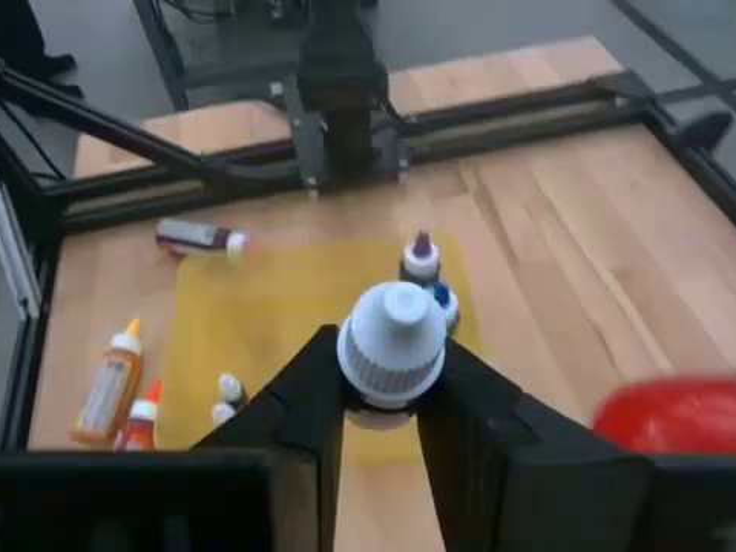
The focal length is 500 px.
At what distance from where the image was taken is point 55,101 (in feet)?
1.42

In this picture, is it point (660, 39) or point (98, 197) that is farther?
point (660, 39)

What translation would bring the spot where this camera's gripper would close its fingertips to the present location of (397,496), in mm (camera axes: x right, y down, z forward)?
(20, 153, 279)

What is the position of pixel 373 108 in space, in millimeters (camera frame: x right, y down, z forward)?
(5, -172, 512)

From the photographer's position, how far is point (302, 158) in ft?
1.90

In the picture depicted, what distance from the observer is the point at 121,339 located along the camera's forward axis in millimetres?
438

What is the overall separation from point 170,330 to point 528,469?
0.47m

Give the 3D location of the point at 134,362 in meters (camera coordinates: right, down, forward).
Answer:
(-0.210, 0.078, 0.433)

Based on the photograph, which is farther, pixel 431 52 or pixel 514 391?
pixel 431 52

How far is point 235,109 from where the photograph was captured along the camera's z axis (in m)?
0.68

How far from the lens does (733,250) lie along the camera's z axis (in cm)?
51.6

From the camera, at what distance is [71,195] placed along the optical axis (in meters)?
0.57

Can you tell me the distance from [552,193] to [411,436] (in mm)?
322

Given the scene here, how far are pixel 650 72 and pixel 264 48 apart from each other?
157.5 cm

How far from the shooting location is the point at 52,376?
1.503ft

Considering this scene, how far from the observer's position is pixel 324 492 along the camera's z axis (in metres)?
0.07

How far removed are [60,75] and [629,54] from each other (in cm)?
249.2

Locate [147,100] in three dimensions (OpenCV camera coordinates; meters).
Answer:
(-0.930, -0.742, 2.031)

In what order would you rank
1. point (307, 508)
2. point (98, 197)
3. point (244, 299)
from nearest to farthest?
point (307, 508), point (244, 299), point (98, 197)

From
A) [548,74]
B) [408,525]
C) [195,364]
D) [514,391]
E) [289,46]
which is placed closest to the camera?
[514,391]

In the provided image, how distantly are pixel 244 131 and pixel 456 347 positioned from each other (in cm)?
62.3

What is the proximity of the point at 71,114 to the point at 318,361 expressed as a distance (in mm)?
475

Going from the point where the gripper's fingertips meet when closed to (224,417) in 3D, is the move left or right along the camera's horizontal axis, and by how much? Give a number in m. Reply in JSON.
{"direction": "left", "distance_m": 0.125}

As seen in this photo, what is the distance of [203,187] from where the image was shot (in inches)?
22.29

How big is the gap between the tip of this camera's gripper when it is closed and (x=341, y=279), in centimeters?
39.6

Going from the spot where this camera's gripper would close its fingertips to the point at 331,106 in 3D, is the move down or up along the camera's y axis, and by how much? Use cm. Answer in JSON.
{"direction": "up", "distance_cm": 18.9}

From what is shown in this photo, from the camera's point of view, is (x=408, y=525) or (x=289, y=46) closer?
(x=408, y=525)
